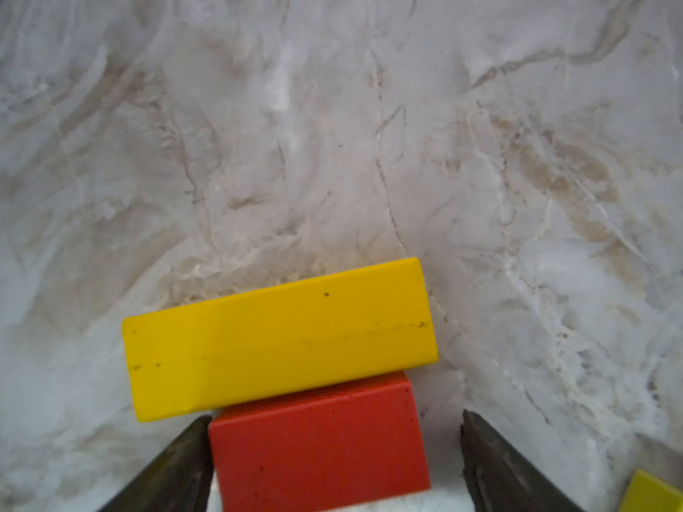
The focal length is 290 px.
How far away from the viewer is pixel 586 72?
10.4 centimetres

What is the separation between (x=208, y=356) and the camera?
3.26 inches

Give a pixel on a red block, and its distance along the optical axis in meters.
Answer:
[322,443], 0.075 meters

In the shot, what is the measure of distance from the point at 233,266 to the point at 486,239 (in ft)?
0.285

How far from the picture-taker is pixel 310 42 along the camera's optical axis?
0.105 meters

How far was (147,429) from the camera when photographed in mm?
94

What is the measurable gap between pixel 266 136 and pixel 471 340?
3.80 inches

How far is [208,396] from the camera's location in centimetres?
8.2

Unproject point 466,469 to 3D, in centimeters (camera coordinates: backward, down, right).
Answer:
(-8.7, 6.2, 3.9)

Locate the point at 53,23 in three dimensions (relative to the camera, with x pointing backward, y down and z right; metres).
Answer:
(-0.106, -0.079, -0.104)

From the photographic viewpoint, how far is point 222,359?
83 mm

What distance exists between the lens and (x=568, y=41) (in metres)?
0.104

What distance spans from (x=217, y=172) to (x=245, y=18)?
53 millimetres

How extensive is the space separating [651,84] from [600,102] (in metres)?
0.018

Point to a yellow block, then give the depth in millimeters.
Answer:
[279, 338], 83 millimeters

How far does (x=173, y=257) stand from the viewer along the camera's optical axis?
0.099 metres
